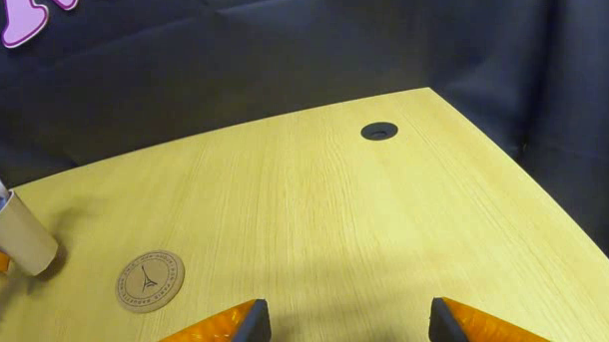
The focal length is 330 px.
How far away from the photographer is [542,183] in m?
0.484

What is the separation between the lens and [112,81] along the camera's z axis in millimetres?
457

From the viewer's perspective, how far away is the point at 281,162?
0.439 m

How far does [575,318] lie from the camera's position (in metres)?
0.151

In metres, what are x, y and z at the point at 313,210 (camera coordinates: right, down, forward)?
(0.010, 0.048, 0.339)

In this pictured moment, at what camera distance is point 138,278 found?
0.295m

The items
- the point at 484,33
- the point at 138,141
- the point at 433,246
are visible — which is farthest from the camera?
the point at 138,141

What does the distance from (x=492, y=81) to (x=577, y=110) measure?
0.585ft

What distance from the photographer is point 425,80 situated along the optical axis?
535 millimetres

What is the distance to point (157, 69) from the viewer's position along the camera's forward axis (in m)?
0.462

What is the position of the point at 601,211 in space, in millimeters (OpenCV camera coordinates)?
(519, 86, 382)

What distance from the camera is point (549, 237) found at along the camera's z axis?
0.223 meters

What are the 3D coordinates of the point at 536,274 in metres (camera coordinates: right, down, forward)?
(0.185, 0.098, 0.198)

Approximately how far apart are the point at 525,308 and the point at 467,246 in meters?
0.084

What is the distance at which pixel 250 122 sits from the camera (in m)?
0.572

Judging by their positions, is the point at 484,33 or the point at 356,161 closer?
the point at 356,161

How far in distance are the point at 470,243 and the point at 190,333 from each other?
0.780ft

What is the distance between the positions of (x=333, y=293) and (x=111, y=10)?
0.516m

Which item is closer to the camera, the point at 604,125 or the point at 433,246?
the point at 433,246

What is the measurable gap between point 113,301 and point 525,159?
710mm

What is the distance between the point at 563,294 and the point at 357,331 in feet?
0.550

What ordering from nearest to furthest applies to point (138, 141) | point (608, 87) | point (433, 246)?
point (433, 246) < point (608, 87) < point (138, 141)

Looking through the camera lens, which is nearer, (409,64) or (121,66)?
(121,66)
